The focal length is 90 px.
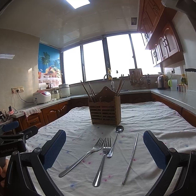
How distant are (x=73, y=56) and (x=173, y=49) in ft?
7.910

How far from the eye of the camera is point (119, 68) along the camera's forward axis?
2.086 metres

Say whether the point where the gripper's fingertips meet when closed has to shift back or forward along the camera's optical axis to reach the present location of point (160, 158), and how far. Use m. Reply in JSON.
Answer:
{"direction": "back", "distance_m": 0.073}

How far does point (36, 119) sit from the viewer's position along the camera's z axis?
0.964 meters

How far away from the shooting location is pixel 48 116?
3.835 ft

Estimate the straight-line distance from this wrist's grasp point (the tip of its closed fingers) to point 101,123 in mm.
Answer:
337

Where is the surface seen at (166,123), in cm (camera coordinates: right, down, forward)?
(30.2, 11.0, 31.7)

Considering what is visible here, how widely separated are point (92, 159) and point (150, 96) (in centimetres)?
137.1

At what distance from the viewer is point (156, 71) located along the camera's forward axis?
1.801 m

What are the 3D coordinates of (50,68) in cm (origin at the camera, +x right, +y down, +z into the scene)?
(-121.8, -77.0, 209.8)

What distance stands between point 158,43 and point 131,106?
1.287 metres

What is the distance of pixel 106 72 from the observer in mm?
2182

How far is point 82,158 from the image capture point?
0.219 meters

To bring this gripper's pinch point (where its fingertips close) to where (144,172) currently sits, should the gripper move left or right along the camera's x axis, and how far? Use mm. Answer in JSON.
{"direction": "right", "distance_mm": 89}

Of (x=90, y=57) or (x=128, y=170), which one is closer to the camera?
(x=128, y=170)

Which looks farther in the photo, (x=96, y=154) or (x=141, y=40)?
(x=141, y=40)

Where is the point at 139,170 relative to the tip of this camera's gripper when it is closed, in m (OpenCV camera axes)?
(0.079, 0.116, 0.016)

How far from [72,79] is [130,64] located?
158.7 cm

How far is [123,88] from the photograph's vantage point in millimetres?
1968

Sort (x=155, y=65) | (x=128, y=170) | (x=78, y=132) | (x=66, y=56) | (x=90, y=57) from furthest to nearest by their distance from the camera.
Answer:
(x=66, y=56) > (x=90, y=57) > (x=155, y=65) > (x=78, y=132) > (x=128, y=170)

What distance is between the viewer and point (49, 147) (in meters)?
0.069

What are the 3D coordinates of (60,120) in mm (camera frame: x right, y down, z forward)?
(-257, 149, 587)

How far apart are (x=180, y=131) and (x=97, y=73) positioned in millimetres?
2208

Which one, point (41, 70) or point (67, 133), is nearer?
point (67, 133)

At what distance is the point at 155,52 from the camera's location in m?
1.358

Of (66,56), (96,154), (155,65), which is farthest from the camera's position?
(66,56)

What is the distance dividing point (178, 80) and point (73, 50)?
264.2 cm
